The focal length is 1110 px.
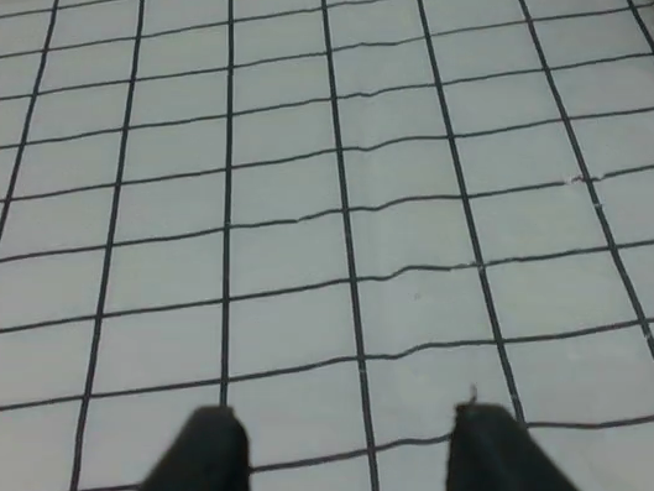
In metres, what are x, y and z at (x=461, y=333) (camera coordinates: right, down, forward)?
(0.047, 0.030, 0.388)

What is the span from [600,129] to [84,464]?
0.804 ft

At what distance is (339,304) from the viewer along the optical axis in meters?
0.407

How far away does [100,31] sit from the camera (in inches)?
22.84

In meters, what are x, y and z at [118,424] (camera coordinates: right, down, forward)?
(-0.071, 0.061, 0.380)

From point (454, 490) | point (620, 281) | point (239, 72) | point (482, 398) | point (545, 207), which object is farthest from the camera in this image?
point (239, 72)

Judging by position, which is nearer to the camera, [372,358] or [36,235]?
[372,358]

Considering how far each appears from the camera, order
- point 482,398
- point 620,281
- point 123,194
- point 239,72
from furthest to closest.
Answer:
point 239,72 → point 123,194 → point 620,281 → point 482,398

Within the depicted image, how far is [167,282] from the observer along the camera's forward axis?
430 mm

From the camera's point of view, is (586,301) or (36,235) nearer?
(586,301)

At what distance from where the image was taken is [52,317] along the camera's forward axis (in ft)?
1.392

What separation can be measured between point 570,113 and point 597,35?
63 millimetres

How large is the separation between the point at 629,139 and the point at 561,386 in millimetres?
134

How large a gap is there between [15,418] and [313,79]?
21.4 cm

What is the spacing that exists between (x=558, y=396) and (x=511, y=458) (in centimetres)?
26.7

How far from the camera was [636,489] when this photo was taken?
0.332 meters

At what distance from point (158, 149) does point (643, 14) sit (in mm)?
234

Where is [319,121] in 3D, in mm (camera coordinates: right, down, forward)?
(-3, -55, 493)

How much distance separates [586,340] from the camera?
1.239 feet

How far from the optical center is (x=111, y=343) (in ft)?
1.343

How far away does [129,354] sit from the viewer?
0.404 meters

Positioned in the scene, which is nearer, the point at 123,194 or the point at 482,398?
the point at 482,398

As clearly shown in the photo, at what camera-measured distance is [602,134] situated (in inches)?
18.05
